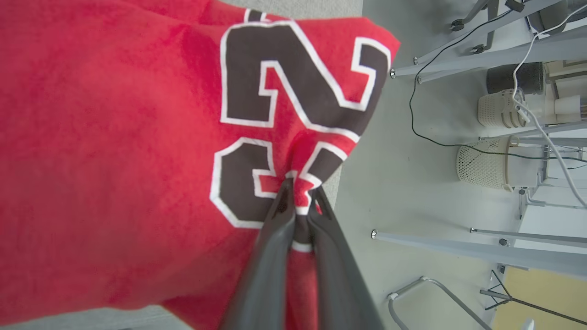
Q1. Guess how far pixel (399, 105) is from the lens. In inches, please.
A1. roughly 39 inches

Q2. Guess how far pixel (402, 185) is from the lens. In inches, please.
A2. roughly 40 inches

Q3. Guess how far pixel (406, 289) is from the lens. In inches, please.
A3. roughly 42 inches

